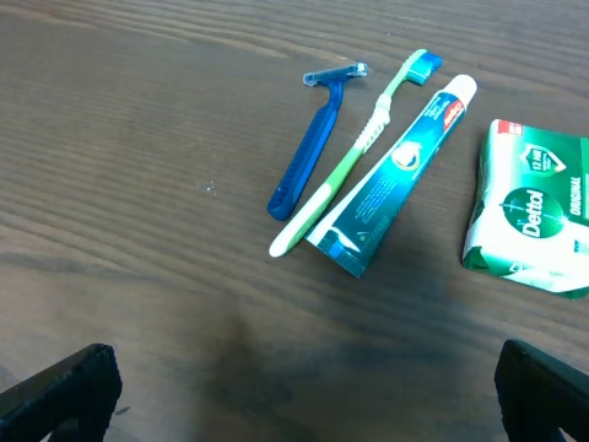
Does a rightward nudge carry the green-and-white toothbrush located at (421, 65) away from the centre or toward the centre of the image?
Away from the centre.
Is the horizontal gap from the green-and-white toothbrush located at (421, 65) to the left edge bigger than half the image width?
Yes.
